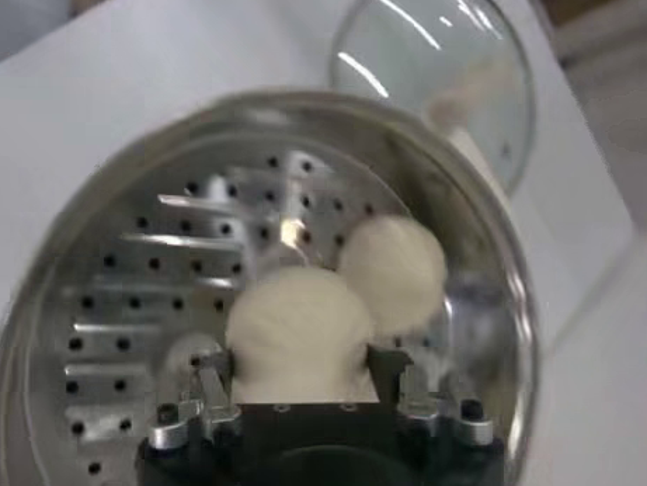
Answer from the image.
- Can you tell me which is farther away, the surface at column 475, row 124 or the surface at column 100, row 266?
- the surface at column 475, row 124
- How much more distant than the surface at column 228, row 212 is the surface at column 574, row 66? (in centimetres)
- 100.2 cm
- What distance is there between the surface at column 630, row 292 and the surface at column 279, row 444? (in centimetres)
- 64.4 cm
- Quick one: the surface at column 514, row 340 or the surface at column 279, row 444, which is farther out from the camera?
- the surface at column 514, row 340
